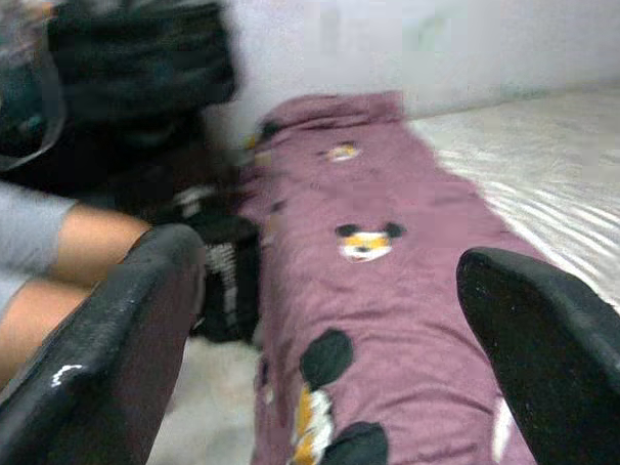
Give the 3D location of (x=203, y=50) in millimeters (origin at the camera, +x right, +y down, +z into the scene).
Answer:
(-244, -414, 941)

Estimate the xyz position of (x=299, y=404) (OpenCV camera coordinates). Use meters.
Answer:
(-0.016, 0.246, 0.597)

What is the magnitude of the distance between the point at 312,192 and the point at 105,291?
948 mm

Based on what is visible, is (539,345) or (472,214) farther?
(472,214)

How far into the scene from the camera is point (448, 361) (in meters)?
0.536

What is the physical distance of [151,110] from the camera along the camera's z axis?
95.8 centimetres

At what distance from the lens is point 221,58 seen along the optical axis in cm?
98.2

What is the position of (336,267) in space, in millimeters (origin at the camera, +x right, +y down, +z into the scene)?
(46, 64, 755)

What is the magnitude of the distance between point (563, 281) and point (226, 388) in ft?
3.617

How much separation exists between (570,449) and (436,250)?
710mm

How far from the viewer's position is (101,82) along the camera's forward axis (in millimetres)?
921

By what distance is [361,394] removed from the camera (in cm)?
51.0

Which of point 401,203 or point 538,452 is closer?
point 538,452

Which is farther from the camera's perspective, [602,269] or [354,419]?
[602,269]

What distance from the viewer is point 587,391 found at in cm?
6.1

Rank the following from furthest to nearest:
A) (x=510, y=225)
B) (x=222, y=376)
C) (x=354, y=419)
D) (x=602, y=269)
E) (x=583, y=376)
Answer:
(x=222, y=376) > (x=510, y=225) > (x=602, y=269) > (x=354, y=419) > (x=583, y=376)

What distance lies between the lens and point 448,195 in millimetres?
908

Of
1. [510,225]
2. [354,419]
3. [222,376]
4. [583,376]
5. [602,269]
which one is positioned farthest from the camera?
[222,376]

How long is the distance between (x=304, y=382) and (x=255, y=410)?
475 millimetres

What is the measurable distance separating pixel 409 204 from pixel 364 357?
0.436 m

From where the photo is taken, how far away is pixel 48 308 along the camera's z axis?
0.520 m

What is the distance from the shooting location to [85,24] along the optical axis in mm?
876

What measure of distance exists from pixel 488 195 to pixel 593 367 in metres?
0.945
